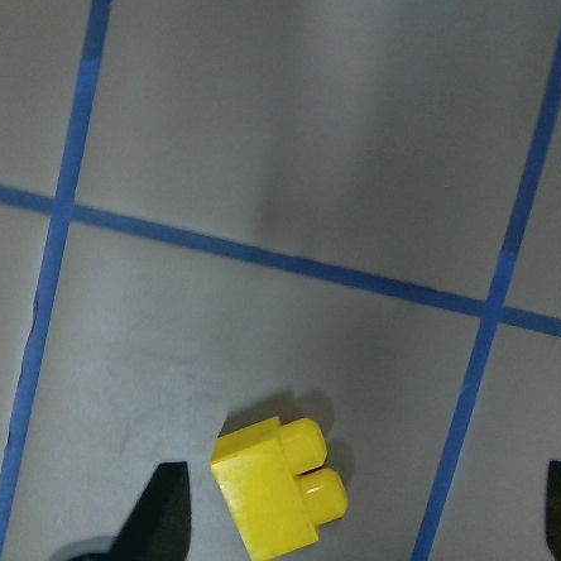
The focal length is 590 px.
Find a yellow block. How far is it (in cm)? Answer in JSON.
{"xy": [279, 494], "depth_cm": 29.9}
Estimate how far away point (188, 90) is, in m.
0.301
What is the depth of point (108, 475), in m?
0.328
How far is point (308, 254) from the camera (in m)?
0.315
